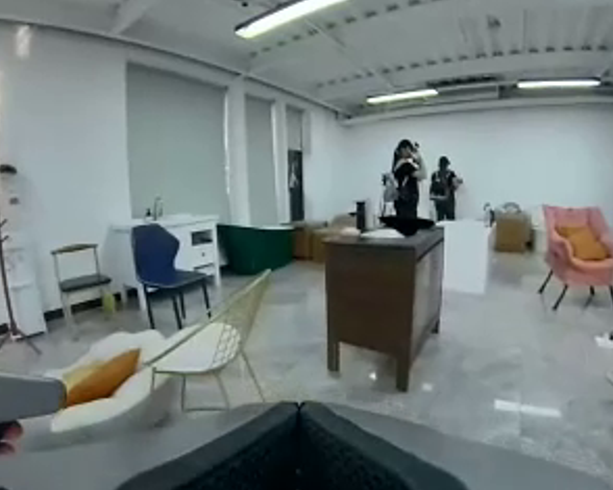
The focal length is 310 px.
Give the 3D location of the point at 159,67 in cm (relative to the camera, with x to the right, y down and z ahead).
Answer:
(-167.5, -204.3, 314.8)

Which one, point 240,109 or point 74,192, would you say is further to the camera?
point 240,109

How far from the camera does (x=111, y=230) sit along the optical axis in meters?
2.81

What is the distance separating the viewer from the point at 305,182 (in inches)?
213.30

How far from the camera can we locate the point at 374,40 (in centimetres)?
344.1

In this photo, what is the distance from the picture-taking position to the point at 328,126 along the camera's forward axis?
544.0cm

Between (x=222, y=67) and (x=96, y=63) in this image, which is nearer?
(x=96, y=63)

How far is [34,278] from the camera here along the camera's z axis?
6.710 feet

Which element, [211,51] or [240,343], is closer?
[240,343]

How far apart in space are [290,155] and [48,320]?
4.18 m

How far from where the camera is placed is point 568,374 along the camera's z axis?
135.8 centimetres

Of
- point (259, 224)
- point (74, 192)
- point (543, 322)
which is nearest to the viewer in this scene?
point (543, 322)

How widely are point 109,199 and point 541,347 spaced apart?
3770 mm

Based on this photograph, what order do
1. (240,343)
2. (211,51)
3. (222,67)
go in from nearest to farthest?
1. (240,343)
2. (211,51)
3. (222,67)

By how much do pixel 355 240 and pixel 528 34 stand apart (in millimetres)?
3661

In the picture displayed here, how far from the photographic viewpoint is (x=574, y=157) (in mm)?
3903

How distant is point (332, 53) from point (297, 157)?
190.5 centimetres

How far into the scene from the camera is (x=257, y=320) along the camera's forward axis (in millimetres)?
2458

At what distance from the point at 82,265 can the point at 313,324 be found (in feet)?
7.04

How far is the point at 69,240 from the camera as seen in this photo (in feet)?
8.12

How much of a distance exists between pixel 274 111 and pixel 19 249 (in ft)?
13.45

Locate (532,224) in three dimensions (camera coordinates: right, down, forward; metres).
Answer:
(3.606, -0.342, 4.425)

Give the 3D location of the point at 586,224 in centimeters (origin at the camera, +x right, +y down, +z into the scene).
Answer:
(261.4, -20.3, 238.6)
